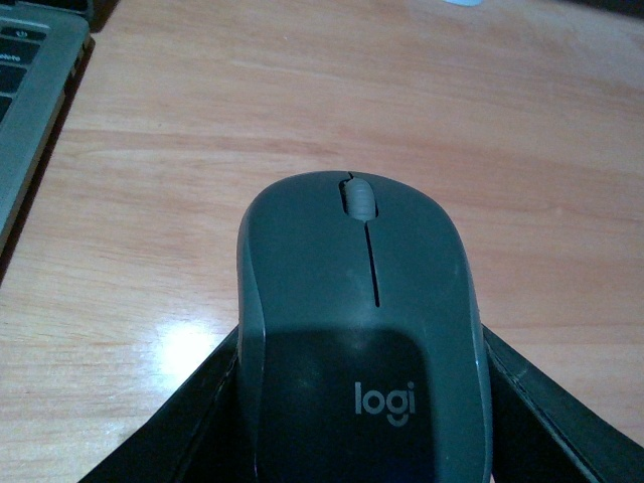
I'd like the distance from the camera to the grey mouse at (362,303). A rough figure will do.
0.08 m.
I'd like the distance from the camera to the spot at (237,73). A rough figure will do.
0.22 m.
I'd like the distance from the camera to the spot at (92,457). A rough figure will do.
0.11 m.
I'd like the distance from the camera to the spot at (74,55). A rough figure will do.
0.18 m.
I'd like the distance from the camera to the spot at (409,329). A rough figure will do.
0.08 m.
